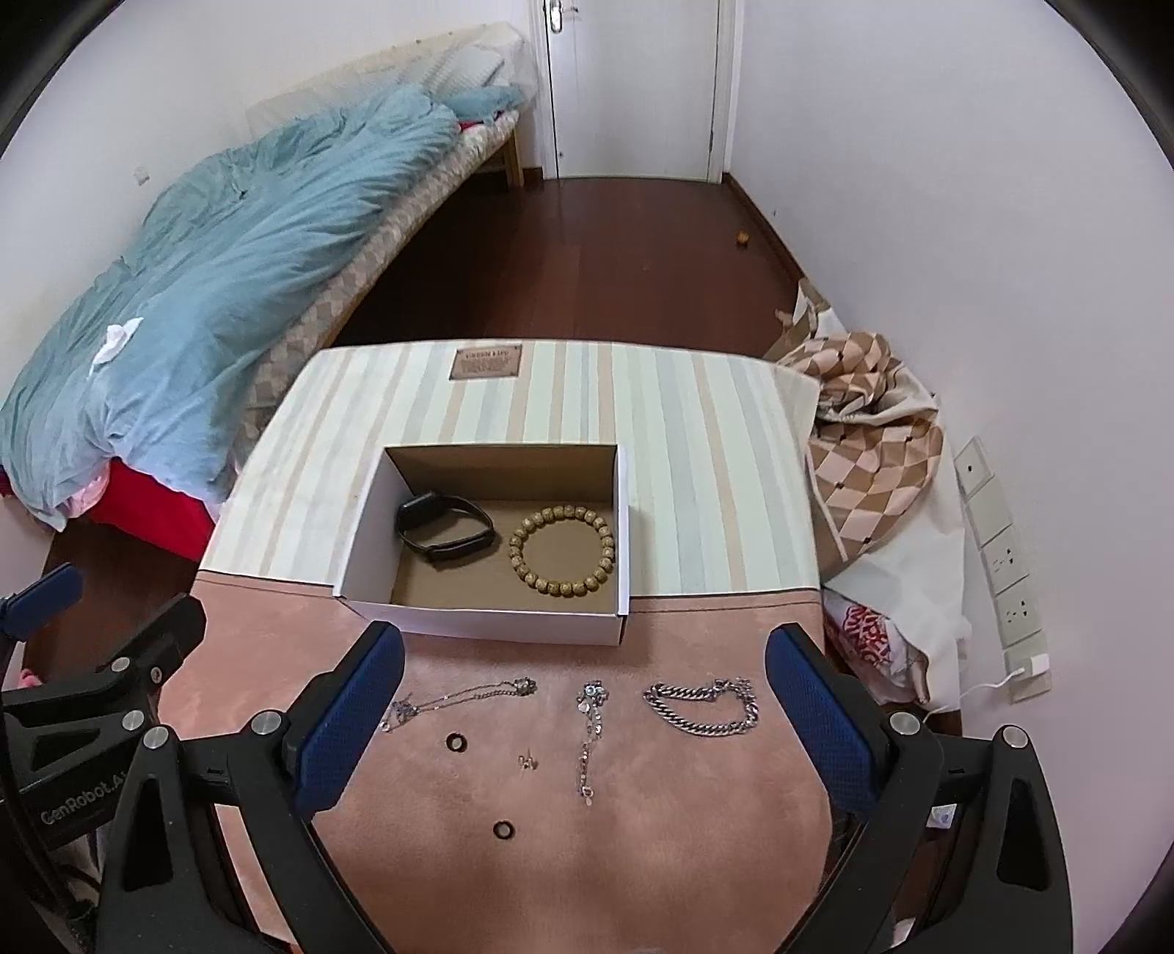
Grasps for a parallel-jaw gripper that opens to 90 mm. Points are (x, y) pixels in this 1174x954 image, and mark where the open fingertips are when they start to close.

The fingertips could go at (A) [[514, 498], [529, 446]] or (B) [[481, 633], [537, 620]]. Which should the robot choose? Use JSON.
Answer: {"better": "A", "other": "too_narrow"}

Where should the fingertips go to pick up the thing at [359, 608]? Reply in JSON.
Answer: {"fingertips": [[506, 576], [629, 569]]}

